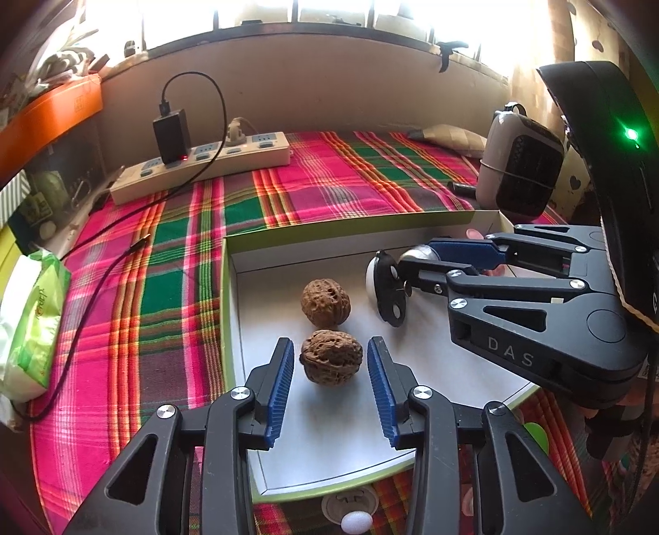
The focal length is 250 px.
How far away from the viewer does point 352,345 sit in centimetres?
10.6

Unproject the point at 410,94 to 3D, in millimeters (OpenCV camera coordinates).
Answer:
(164, -375, 392)

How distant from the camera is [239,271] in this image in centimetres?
17.1

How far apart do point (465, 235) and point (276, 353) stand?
19.3cm

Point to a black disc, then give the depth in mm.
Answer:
(389, 294), 143 mm

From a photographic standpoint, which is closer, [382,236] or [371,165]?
[382,236]

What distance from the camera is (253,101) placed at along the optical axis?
13.72 inches

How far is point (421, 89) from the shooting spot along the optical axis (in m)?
0.39

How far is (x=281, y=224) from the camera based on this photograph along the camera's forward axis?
210mm

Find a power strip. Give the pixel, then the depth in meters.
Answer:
(202, 165), 0.256 meters

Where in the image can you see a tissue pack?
(31, 325)

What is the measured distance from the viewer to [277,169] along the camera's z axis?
28.1cm

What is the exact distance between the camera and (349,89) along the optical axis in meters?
0.37

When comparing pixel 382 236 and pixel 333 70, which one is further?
pixel 333 70

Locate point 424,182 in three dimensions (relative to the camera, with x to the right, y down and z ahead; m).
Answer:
(0.123, -0.126, 0.293)

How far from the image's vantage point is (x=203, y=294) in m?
0.16

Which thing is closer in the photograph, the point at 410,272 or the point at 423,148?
the point at 410,272

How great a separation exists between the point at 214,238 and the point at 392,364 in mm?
176

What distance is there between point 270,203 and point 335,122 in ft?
0.98

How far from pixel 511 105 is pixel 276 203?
316 mm
